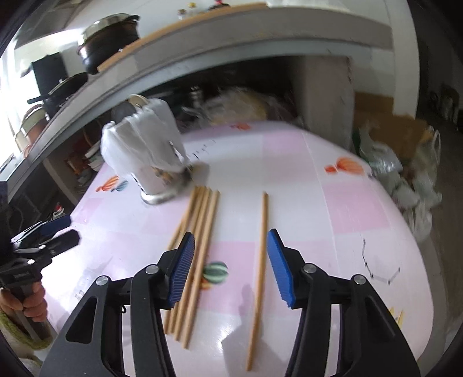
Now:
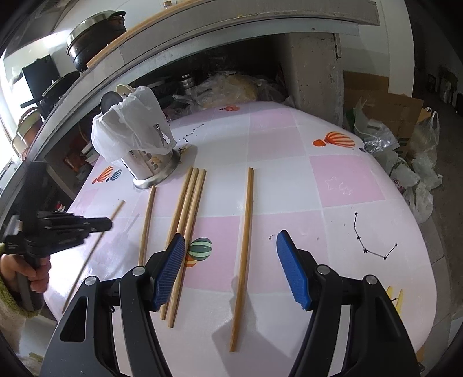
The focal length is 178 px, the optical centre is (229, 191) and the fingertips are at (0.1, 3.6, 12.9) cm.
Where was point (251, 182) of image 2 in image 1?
[265, 208]
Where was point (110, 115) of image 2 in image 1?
[123, 127]
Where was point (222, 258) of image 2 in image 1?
[238, 282]
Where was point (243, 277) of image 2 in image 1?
[259, 304]
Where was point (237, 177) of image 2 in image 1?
[251, 201]
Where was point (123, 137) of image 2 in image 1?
[136, 151]
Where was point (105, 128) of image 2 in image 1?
[118, 140]
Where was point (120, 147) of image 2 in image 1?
[131, 161]
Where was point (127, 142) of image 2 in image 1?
[139, 157]
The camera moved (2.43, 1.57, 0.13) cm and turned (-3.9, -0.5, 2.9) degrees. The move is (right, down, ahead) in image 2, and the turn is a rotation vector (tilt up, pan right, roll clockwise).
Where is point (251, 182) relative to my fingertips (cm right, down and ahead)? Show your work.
Match in image 1: (265, 208)
Lens distortion: too large to triangulate
Depth by eye ≈ 24.4 cm
Right of the camera = (x - centre x) × depth / focal length = (251 - 229) × 24.4 / 178 = 3.0 cm
Down from the camera = (y - centre y) × depth / focal length = (182 - 191) × 24.4 / 178 = -1.2 cm
Offset = (right, down, depth) - fingertips = (3.0, -1.2, 24.4) - (0.1, 3.6, 12.9) = (2.9, -4.8, 11.5) cm
Between the fingers? no
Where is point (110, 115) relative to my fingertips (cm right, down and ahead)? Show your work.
Match in image 1: (123, 127)
Lens distortion: too large to triangulate
Depth by eye ≈ 20.9 cm
Right of the camera ≈ -18.2 cm
Down from the camera ≈ -11.6 cm
Offset = (right, down, depth) - fingertips = (-18.2, -11.6, 20.9) - (0.1, 3.6, 12.9) = (-18.3, -15.2, 8.0) cm
Between the fingers? no
